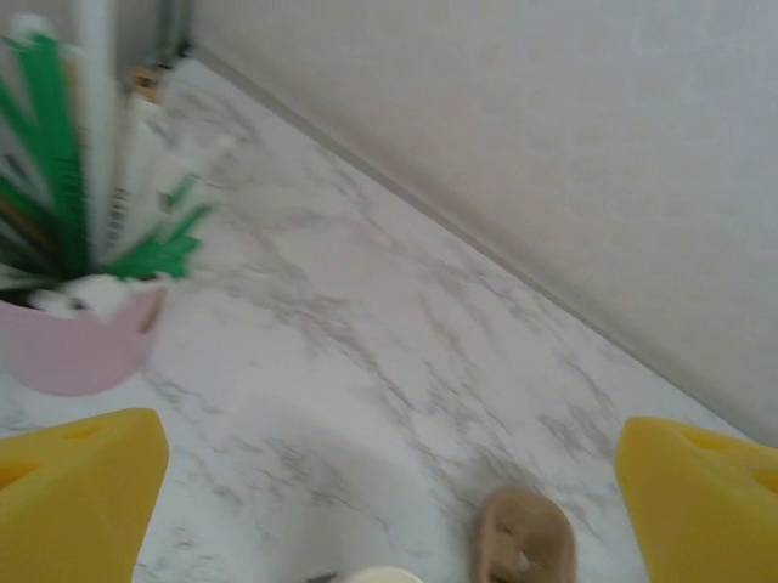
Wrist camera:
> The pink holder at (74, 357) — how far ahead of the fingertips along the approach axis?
Close to 6.2in.
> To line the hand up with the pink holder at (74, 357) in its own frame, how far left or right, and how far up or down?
It's 7.6in to the left and 4.1in down in the gripper's frame.
